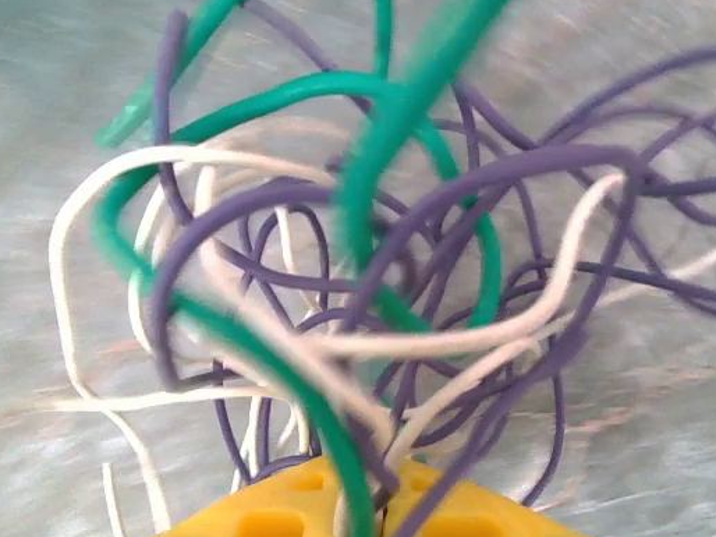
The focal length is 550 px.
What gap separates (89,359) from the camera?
18.9 cm

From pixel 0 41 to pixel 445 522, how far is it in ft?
0.777

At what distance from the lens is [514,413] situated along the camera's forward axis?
142 millimetres

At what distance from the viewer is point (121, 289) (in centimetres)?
18.6

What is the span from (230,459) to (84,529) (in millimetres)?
64

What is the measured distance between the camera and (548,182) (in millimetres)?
143

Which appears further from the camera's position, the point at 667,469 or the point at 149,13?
the point at 149,13

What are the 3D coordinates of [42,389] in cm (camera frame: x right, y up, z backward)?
(-11.3, -4.3, -19.6)

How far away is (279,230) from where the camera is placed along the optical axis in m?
0.167

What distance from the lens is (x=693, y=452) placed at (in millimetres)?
128

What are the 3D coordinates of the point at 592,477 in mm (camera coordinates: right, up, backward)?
(60, -53, -135)

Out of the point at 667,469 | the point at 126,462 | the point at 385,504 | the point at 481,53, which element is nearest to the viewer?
the point at 385,504

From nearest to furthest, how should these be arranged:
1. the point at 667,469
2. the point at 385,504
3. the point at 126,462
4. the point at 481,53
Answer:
the point at 385,504 < the point at 667,469 < the point at 481,53 < the point at 126,462

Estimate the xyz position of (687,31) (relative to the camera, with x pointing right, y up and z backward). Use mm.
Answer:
(82, 59, -134)

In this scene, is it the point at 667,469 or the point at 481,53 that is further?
the point at 481,53

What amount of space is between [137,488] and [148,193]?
3.88 inches

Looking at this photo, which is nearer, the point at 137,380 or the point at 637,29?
the point at 637,29

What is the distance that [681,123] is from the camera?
0.133 meters

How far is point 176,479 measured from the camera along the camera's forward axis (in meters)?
0.175

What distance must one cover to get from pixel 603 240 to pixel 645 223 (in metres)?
0.011

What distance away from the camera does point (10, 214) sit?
20.5cm

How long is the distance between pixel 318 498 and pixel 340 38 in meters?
0.135

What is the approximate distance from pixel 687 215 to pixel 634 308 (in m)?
0.026
